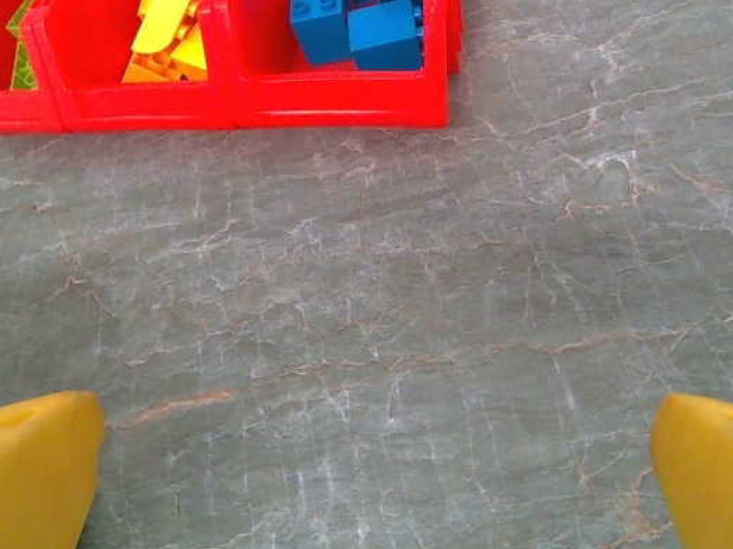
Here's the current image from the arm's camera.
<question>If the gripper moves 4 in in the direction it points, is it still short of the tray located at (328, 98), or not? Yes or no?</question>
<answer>yes</answer>
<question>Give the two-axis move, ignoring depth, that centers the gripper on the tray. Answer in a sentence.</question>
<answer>Pointing the fingers straight at the tray calls for a shift of 1.0 in left and 0.1 in up.</answer>
